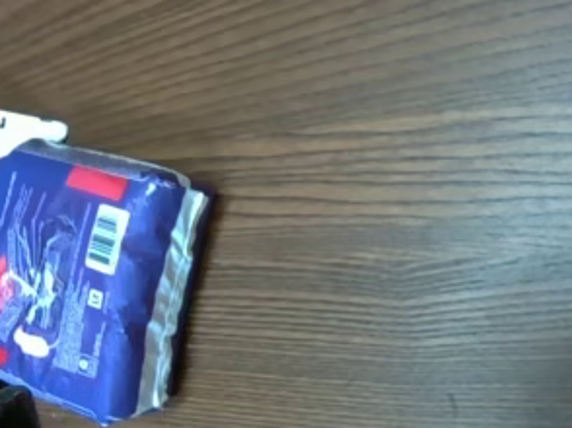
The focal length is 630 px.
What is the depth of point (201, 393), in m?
0.35
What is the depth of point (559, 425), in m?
0.28
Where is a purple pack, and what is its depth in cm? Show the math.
Location: (96, 216)
Edge pixels: (53, 402), (108, 157)
Size in the image = sqrt((108 - 53)**2 + (402 - 157)**2) = 251 px
Real size ~ 12.9 cm
Depth = focal length * real size / size in the image = 630 * 12.9 / 251 = 32.4 cm
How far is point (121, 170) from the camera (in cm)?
32.6
